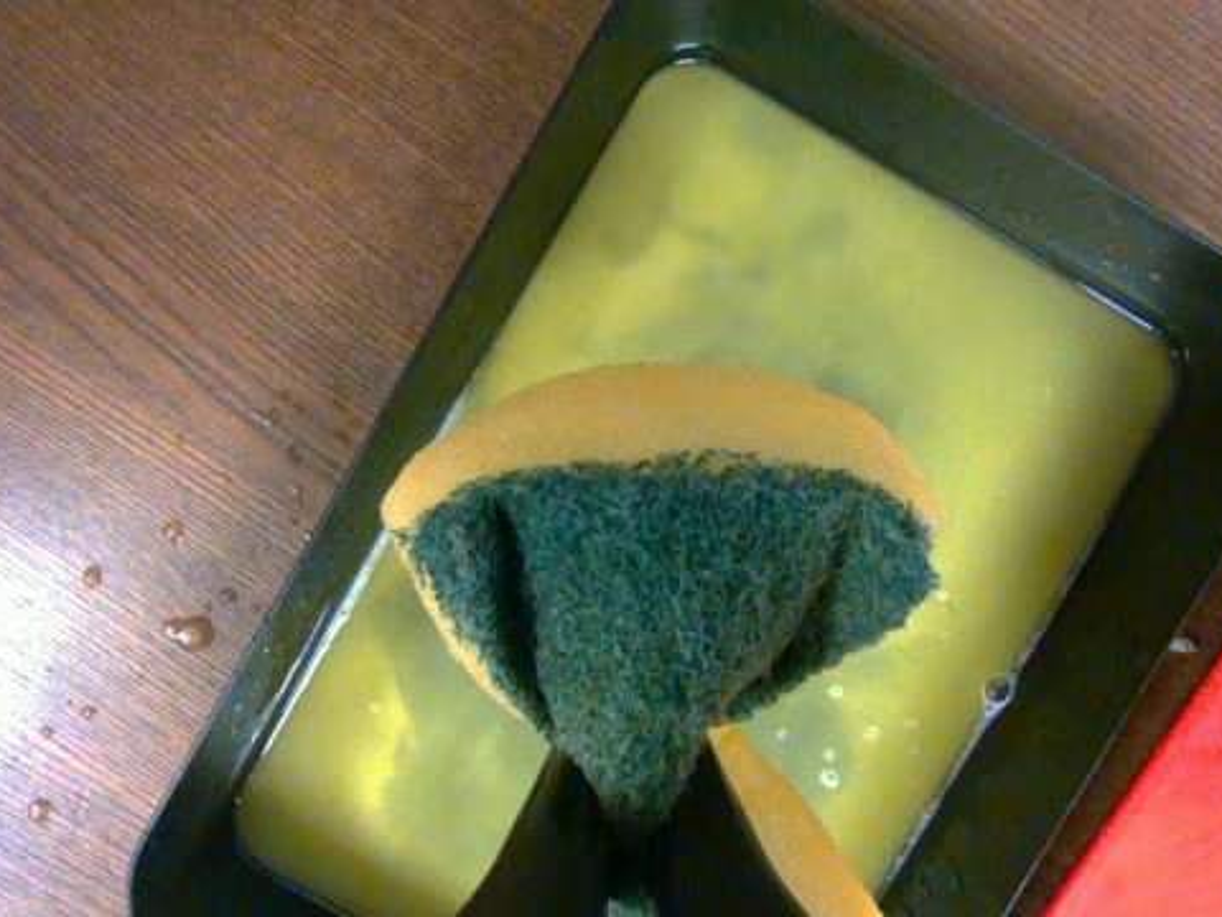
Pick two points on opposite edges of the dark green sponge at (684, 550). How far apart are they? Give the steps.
Real size ≈ 3.4 cm
Endpoints: (510, 693), (790, 464)
Apparent size = √((790 - 510)² + (693 - 464)²) = 362 px
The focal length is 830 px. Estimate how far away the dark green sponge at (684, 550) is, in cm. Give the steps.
Distance from the camera = focal length × real size / apparent size = 830 × 3.4 / 362 = 7.8 cm
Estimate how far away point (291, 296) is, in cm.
23.0
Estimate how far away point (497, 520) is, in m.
0.077
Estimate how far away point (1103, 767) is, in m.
0.237
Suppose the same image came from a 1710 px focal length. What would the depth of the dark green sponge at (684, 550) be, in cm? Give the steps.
Distance from the camera = focal length × real size / apparent size = 1710 × 3.4 / 362 = 16.1 cm
